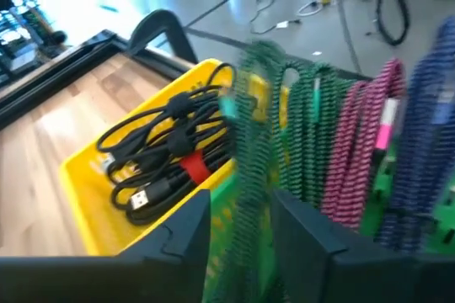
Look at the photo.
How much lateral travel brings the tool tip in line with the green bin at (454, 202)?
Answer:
9.8 cm to the right
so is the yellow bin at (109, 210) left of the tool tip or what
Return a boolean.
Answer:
true
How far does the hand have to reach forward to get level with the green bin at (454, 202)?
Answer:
1.2 cm
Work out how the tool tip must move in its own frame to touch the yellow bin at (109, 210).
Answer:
9.0 cm to the left, 5.6 cm down and 7.9 cm forward
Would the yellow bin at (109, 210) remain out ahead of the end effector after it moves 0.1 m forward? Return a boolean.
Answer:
false
